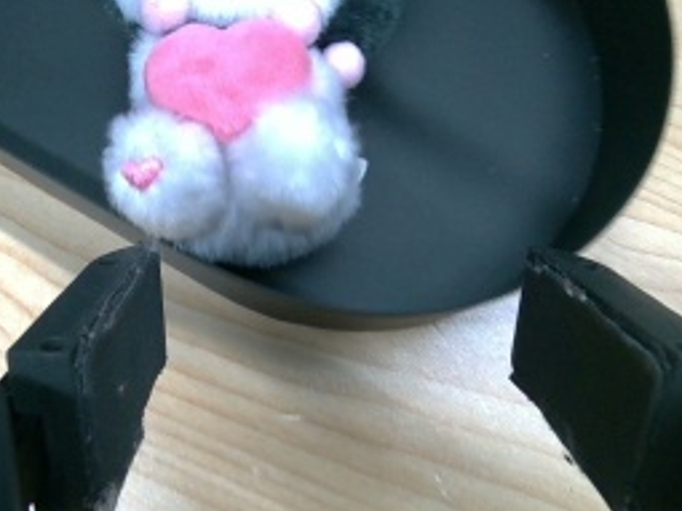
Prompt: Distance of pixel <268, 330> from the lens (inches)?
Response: 5.8 inches

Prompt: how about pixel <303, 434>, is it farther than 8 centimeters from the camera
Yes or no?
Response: yes

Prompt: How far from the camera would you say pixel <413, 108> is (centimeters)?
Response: 16.8 centimeters

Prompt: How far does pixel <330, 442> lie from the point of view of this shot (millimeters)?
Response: 143 millimeters

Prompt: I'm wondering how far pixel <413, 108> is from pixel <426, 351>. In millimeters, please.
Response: 69 millimeters

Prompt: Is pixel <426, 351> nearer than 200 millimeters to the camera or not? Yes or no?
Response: yes

